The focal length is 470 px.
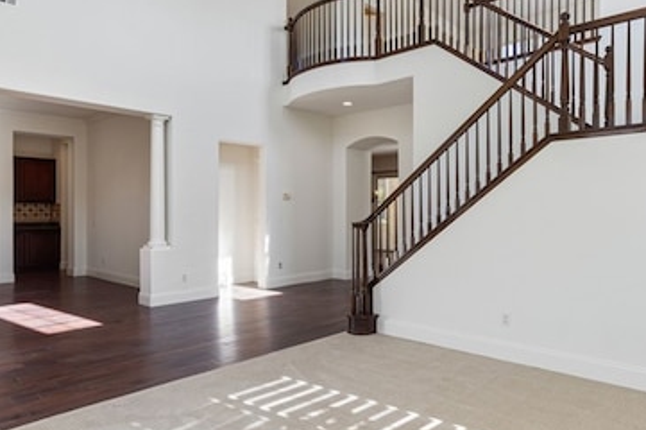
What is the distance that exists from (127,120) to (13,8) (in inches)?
132

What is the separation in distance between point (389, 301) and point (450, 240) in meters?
0.94

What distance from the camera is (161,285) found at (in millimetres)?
6506

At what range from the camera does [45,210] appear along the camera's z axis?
1094 cm

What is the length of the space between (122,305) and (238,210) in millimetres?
2740

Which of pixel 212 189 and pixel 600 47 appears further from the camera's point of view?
pixel 212 189

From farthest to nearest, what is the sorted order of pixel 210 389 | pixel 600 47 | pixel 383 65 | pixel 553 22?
pixel 553 22
pixel 383 65
pixel 600 47
pixel 210 389

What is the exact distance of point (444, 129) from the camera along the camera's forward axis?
19.8 feet

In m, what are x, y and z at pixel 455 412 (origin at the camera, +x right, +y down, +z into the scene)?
(0.85, 1.27, 2.94)

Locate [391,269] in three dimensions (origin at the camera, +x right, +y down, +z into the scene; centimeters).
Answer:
(71, 57, 480)

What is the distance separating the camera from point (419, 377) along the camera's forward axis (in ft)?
11.7

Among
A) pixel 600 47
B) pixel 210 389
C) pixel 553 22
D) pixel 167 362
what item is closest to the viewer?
pixel 210 389

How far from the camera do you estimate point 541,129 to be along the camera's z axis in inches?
195

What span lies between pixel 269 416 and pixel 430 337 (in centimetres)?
206

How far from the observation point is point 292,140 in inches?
325

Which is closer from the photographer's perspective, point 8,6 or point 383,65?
point 8,6

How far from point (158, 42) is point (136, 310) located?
3583 mm

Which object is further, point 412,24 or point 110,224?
point 110,224

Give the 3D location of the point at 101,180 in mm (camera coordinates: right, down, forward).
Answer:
(-4239, -654, 9234)

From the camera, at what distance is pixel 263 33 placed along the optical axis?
783cm

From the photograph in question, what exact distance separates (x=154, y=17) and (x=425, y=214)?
446 centimetres

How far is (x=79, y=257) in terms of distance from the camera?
9521 millimetres

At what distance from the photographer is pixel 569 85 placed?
13.4 feet
